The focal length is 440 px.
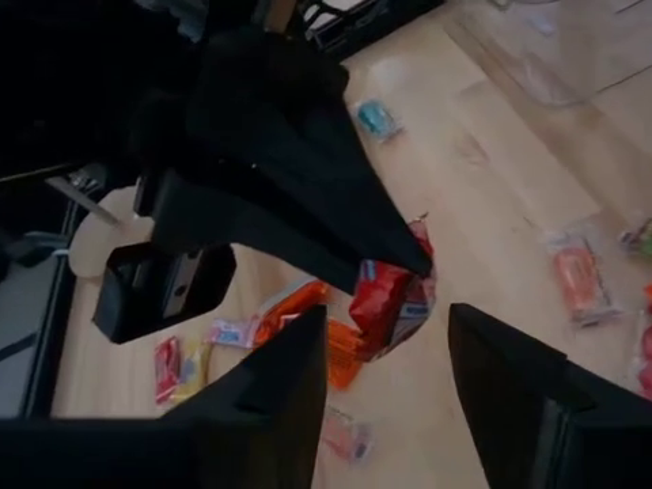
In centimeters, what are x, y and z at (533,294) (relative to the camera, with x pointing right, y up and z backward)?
(14.0, -3.3, -29.0)

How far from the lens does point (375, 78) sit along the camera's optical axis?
1.651 feet

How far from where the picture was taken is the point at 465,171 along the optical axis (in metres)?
0.372

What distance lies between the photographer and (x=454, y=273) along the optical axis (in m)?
0.325

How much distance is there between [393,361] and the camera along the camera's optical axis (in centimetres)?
30.9

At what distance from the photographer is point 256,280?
41.1cm

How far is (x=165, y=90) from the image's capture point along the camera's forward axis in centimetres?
13.5

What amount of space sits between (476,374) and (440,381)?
0.214 m

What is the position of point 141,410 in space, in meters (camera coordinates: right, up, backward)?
(-0.161, -0.146, -0.388)

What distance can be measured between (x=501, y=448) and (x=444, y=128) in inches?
14.71

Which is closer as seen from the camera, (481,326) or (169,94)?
(481,326)

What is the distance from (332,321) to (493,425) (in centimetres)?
25.1

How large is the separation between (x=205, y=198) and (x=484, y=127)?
0.326 m

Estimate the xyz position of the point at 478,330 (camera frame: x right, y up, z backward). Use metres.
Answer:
(0.030, -0.017, -0.086)

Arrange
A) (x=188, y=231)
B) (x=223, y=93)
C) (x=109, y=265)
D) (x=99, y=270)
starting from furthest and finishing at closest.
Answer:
1. (x=99, y=270)
2. (x=109, y=265)
3. (x=188, y=231)
4. (x=223, y=93)

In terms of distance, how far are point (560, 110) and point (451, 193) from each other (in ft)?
0.380

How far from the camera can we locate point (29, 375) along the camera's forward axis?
0.454m

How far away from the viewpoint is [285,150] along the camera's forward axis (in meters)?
0.121

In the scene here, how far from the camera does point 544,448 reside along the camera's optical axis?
0.207 feet

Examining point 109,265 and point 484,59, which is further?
point 484,59

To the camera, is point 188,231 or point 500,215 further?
point 500,215

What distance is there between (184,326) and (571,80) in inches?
16.33

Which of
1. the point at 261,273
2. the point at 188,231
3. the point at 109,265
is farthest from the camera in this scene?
the point at 261,273
